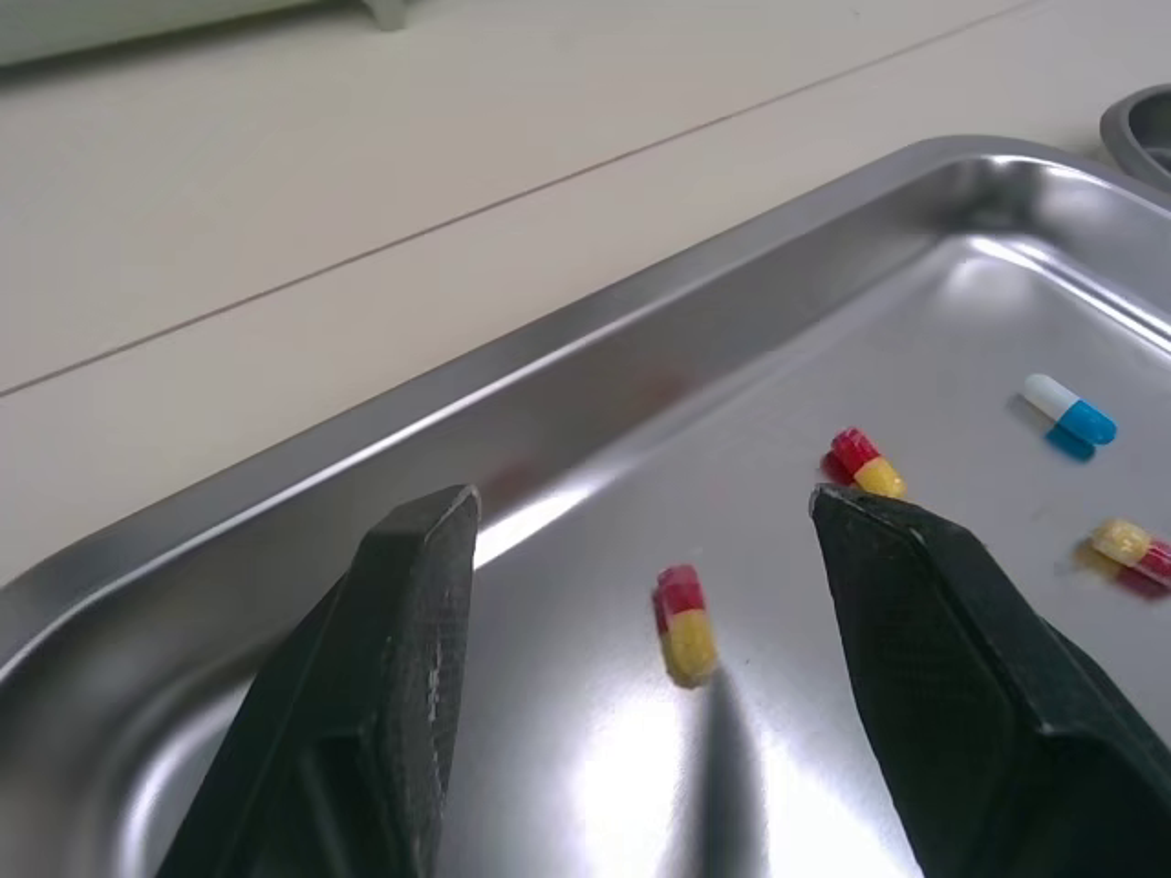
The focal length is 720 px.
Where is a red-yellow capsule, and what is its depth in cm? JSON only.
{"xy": [681, 611], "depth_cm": 12.9}
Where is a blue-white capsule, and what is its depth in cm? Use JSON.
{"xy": [1074, 416], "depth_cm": 17.0}
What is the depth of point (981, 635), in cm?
6.4
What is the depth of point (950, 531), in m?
0.077
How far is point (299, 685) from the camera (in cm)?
6.1
